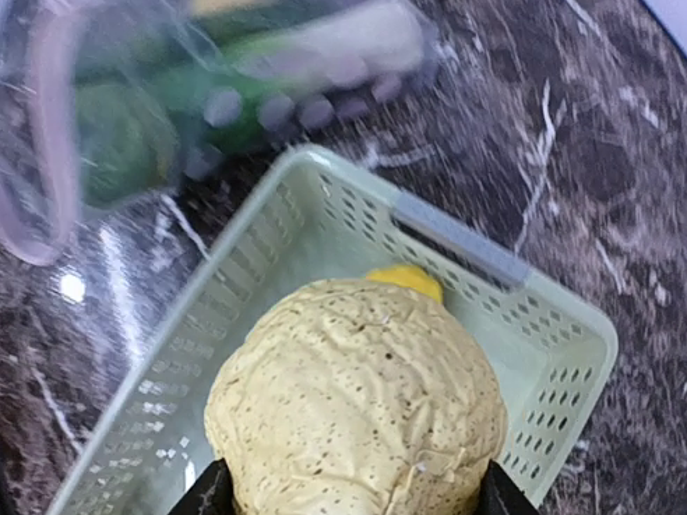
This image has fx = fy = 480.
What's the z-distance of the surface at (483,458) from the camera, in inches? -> Approximately 3.3 inches.
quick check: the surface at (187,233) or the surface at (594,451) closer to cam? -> The surface at (594,451).
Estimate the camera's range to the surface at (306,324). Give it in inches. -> Approximately 3.6 inches.
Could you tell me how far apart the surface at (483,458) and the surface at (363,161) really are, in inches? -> Approximately 11.1 inches.
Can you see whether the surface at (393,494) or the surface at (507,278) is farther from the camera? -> The surface at (507,278).
